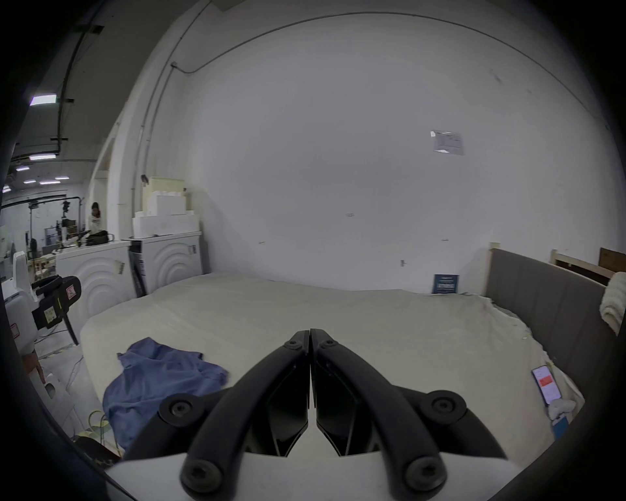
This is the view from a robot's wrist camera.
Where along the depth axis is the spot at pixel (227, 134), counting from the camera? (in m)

1.322

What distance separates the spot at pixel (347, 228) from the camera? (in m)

1.139

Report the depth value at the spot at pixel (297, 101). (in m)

1.094

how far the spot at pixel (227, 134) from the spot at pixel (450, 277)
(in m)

2.063

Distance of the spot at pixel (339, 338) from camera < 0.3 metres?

No

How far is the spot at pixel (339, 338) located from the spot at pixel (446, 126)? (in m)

1.381

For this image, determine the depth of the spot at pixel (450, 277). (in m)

0.963

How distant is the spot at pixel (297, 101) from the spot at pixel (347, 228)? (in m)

1.033

